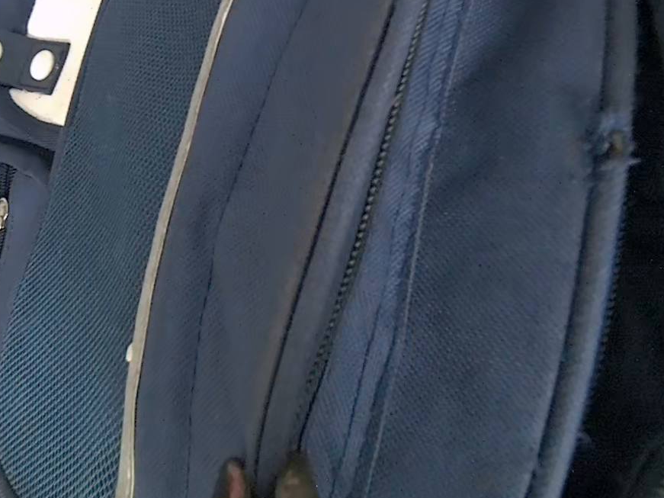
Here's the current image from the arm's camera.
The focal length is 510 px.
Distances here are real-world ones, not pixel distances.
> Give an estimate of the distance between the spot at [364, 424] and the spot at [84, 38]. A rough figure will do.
Around 23 centimetres.
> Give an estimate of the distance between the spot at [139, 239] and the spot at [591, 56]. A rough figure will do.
Around 13 centimetres.
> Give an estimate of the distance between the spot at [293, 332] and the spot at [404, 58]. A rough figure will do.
Around 5 centimetres.
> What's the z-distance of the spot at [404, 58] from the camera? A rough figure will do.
Around 9 centimetres.
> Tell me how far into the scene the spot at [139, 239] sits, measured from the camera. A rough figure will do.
Around 15 centimetres.
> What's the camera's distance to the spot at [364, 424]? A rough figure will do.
Around 11 centimetres.
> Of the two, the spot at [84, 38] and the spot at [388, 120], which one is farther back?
The spot at [84, 38].
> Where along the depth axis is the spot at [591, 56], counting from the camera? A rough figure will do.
Around 10 centimetres.
